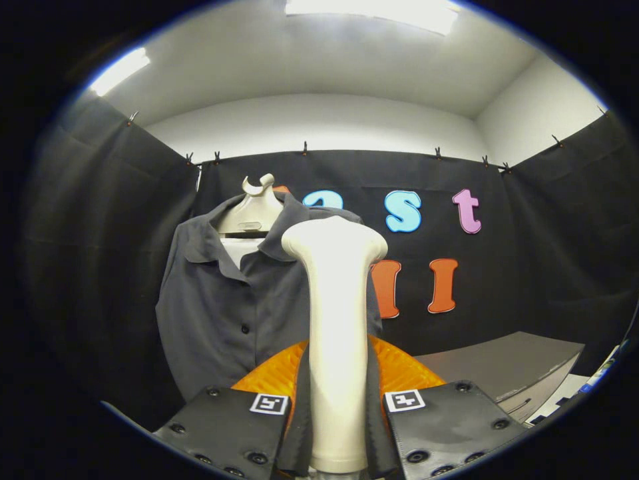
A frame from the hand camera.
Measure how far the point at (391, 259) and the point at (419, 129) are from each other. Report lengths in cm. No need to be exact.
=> 157 centimetres
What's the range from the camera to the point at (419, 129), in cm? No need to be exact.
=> 166 centimetres
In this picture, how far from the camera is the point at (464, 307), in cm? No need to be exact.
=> 99 centimetres
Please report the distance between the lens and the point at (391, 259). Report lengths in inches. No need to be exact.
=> 42 inches
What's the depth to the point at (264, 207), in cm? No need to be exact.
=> 44 centimetres
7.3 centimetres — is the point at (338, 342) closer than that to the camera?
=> no
